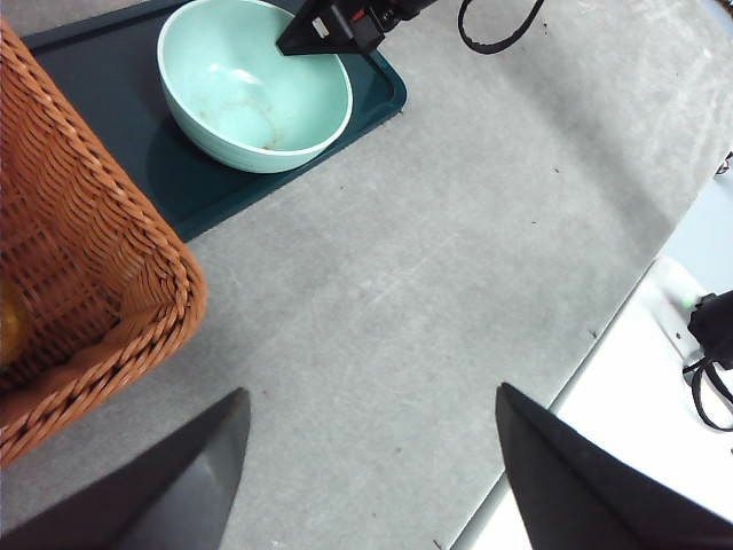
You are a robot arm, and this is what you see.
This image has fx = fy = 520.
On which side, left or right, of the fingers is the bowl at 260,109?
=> Left
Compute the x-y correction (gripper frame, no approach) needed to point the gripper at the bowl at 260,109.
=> 8.6 centimetres to the left and 5.1 centimetres up
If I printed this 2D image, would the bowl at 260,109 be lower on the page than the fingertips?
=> No
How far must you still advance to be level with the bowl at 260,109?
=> 30.0 centimetres
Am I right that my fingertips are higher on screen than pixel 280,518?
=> Yes
